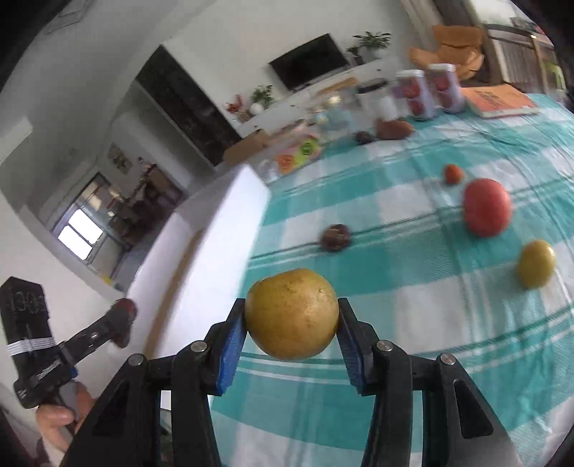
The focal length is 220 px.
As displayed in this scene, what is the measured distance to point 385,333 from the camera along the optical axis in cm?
19.9

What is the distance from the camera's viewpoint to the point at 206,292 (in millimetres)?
303

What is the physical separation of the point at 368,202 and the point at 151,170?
4435 millimetres

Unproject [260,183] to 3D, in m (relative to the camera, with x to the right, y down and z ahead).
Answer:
(-0.070, -0.147, 0.496)

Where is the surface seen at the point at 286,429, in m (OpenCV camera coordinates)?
(-0.004, 0.198, 0.181)

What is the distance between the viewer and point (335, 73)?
2054mm

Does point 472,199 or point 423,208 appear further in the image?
point 423,208

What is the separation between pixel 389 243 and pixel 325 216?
129 millimetres

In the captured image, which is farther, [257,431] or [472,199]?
[257,431]

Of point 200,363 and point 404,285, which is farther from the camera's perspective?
point 404,285

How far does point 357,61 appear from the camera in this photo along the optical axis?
184.3 centimetres

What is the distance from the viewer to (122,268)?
3.609 m

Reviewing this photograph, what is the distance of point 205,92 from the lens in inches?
92.78

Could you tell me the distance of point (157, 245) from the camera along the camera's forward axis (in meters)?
0.523

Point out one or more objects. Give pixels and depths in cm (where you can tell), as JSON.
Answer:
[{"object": "small yellow fruit", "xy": [537, 264]}, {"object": "small red fruit", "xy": [452, 173], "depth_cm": 23.9}, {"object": "dark fruit", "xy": [335, 236], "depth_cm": 29.5}, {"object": "red tomato", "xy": [487, 207]}, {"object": "yellow pear", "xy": [292, 314], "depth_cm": 8.8}]

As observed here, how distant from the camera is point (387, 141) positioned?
0.402 metres

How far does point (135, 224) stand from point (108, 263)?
1.113 metres

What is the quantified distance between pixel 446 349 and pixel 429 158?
0.309 m
